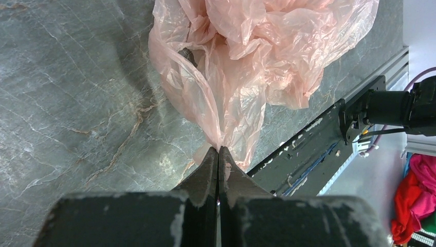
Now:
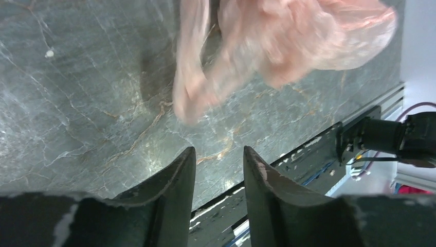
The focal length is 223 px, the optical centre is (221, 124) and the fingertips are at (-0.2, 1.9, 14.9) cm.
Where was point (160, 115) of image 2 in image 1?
[138, 123]
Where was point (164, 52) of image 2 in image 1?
[131, 53]
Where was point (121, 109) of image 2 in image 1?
[91, 124]
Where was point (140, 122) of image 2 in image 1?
[117, 134]
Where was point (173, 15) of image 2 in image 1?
[134, 8]
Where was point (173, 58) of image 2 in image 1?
[144, 58]
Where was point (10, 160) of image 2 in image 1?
out of view
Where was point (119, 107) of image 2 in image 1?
[89, 122]
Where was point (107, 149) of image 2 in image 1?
[83, 169]
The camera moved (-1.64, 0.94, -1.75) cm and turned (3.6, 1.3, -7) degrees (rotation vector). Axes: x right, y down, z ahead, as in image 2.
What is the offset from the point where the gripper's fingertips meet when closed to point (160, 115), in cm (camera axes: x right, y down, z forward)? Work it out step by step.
In image 1: (138, 123)
Lens distortion: small
Without the rotation = (138, 123) rotated by (-3.6, -1.3, 7) degrees = (132, 127)
Shift in x = 132 - 160 = -28 px
Pixels from centre = 132 - 221 = -89 px
Depth = (focal length * move right - pixels from centre * move ahead) / shift = (223 * (-1.64) - (-89) * (-1.75)) / (-28) = (-365.72 - 155.75) / (-28) = -521.47 / (-28) = 18.6 cm
Right of the camera = (x - centre x) * depth / focal length = (160 - 221) * 18.6 / 223 = -5.1 cm
Down from the camera = (y - centre y) * depth / focal length = (115 - 124) * 18.6 / 223 = -0.8 cm
Offset = (right, down, depth) - fingertips = (-5.1, -0.8, 18.6) - (-0.2, 1.9, 14.9) = (-4.9, -2.7, 3.7) cm
Between the fingers? no
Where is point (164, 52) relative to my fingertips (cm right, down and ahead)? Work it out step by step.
In image 1: (131, 53)
Lens distortion: small
Without the rotation = (131, 53) rotated by (-3.6, -1.3, 7) degrees = (135, 57)
Shift in x = 135 - 164 = -29 px
Pixels from centre = 135 - 221 = -86 px
Depth = (focal length * move right - pixels from centre * move ahead) / shift = (223 * (-1.64) - (-86) * (-1.75)) / (-29) = (-365.72 - 150.5) / (-29) = -516.22 / (-29) = 17.8 cm
Right of the camera = (x - centre x) * depth / focal length = (164 - 221) * 17.8 / 223 = -4.5 cm
Down from the camera = (y - centre y) * depth / focal length = (52 - 124) * 17.8 / 223 = -5.7 cm
Offset = (right, down, depth) - fingertips = (-4.5, -5.7, 17.8) - (-0.2, 1.9, 14.9) = (-4.3, -7.6, 2.9) cm
Between the fingers? no
